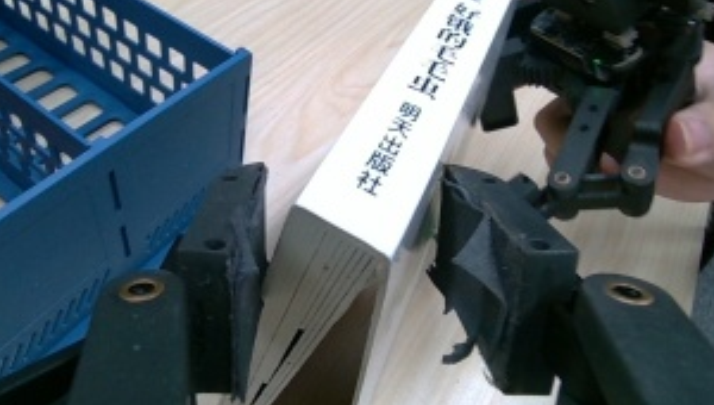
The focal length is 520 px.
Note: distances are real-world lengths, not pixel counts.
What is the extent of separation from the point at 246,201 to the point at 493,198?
0.044m

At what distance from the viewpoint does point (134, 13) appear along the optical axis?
255mm

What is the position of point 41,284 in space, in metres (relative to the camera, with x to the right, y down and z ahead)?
(-0.121, 0.032, 0.188)

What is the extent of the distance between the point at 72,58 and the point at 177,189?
0.153m

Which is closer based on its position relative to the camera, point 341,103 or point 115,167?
point 115,167

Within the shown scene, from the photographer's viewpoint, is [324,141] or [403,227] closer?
[403,227]

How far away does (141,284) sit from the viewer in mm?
70

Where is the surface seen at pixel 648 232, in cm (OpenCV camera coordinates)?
(18.8, 1.9, 35.3)

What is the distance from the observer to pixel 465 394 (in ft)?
0.833

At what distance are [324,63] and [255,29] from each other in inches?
2.55

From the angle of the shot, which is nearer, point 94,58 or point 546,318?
point 546,318

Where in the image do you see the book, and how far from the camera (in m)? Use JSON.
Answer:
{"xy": [415, 96], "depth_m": 0.106}

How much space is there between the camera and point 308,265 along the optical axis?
8.8cm

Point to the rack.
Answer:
[48,167]

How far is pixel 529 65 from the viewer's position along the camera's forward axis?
23.1 cm

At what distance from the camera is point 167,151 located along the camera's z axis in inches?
8.43

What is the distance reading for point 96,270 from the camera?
0.706 feet

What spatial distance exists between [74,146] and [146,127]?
0.028 metres

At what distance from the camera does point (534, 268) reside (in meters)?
0.075
